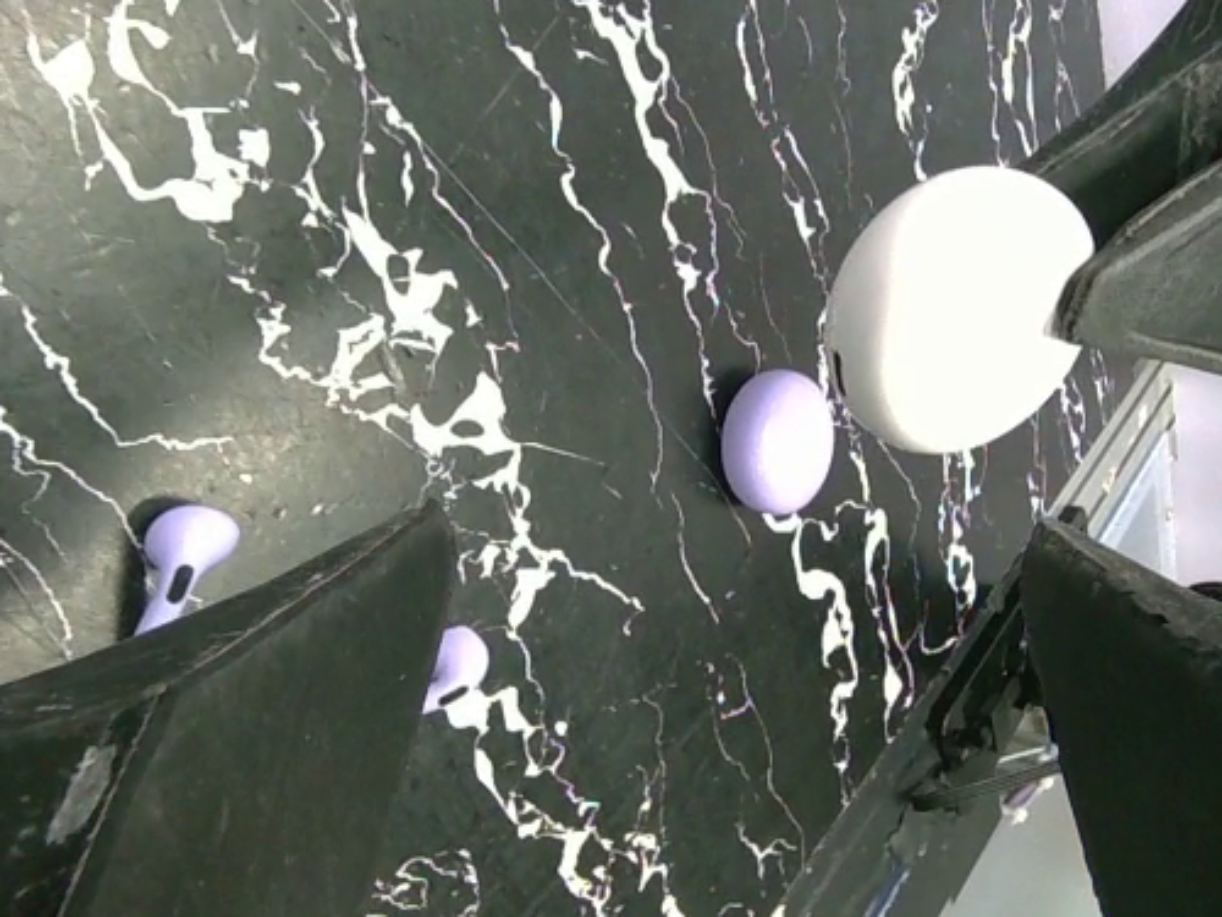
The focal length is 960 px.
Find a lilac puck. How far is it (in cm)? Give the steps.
Position in the image: (778, 434)
Opposite edges: (778, 370), (778, 514)
Apparent span = 514 - 370 = 144 px
True span: about 4.8 cm
Distance = focal length * true span / apparent span = 960 * 4.8 / 144 = 32.0 cm
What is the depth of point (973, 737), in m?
0.48
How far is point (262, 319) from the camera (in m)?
0.20
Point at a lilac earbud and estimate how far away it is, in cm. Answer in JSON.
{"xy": [186, 539], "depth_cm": 18.4}
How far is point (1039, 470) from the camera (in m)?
0.55
